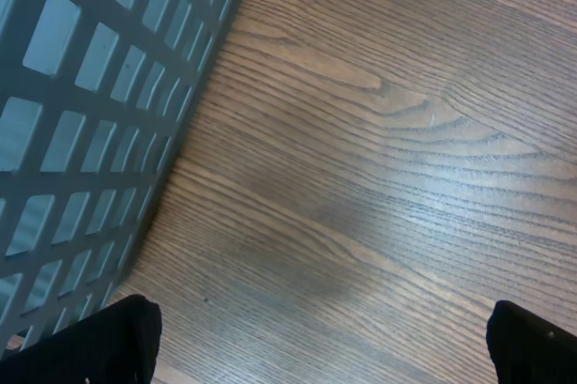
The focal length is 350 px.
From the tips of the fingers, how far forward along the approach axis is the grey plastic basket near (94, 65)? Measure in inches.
It's 2.9 in.
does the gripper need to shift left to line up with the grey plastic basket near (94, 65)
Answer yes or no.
Yes.
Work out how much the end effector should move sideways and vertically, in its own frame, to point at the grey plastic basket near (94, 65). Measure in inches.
The gripper should go 3.5 in to the left and 2.3 in up.
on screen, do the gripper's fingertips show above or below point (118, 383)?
The gripper's fingertips appear above point (118, 383) in the picture.
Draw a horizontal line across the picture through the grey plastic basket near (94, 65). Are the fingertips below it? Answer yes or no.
Yes.
